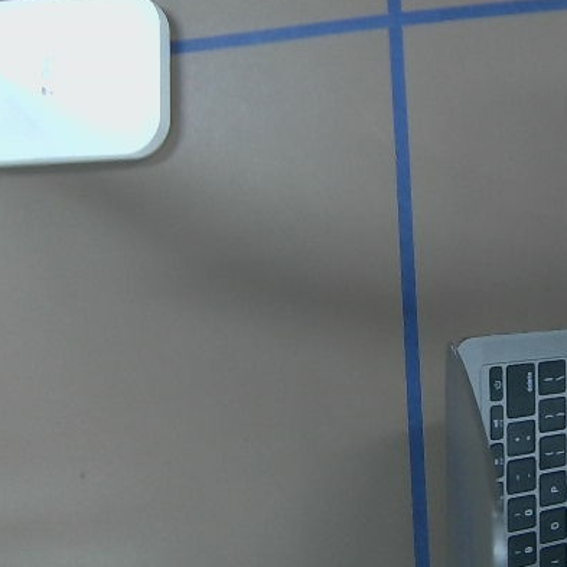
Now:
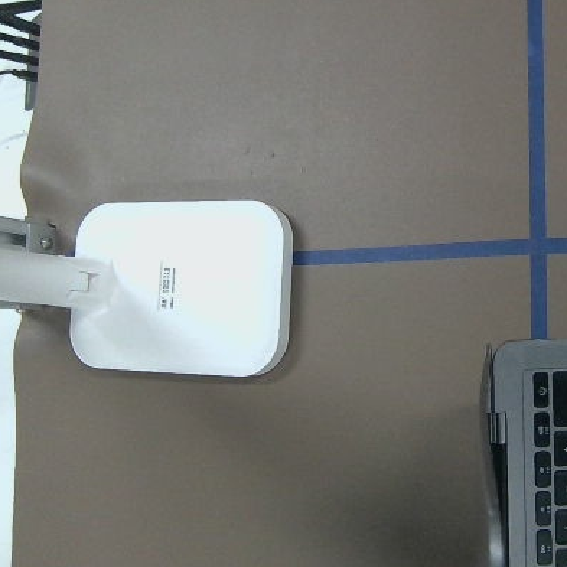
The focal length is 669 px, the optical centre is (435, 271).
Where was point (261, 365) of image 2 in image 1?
[146, 147]
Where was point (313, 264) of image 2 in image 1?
[190, 52]
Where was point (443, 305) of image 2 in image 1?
[312, 78]
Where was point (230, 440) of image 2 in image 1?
[117, 220]
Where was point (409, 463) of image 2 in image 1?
[287, 221]
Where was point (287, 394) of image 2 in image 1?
[171, 172]
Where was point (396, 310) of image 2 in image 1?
[269, 87]
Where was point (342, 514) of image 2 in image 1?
[229, 273]
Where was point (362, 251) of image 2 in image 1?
[236, 37]
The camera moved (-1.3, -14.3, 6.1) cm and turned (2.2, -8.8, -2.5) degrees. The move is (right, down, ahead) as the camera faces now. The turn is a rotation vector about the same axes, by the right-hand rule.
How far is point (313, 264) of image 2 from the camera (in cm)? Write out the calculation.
Same point in image 1: (190, 52)
Lens distortion: small
With the camera's turn undone = (190, 52) rotated by (-2.2, 8.8, 2.5) degrees = (312, 81)
Parallax in y = 81 - 264 = -183 px
Pixels from centre = 81 - 271 = -190 px
Depth = (focal length * move down - pixels from centre * move ahead) / parallax = (669 * (-14.3) - (-190) * 6.1) / (-183) = (-9566.7 - (-1159)) / (-183) = -8407.7 / (-183) = 45.9 cm
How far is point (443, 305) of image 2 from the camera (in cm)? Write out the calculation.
Same point in image 1: (312, 78)
Lens distortion: small
With the camera's turn undone = (312, 78) rotated by (-2.2, 8.8, 2.5) degrees = (425, 105)
Parallax in y = 105 - 305 = -200 px
Pixels from centre = 105 - 271 = -166 px
Depth = (focal length * move down - pixels from centre * move ahead) / parallax = (669 * (-14.3) - (-166) * 6.1) / (-200) = (-9566.7 - (-1012.6)) / (-200) = -8554.1 / (-200) = 42.8 cm
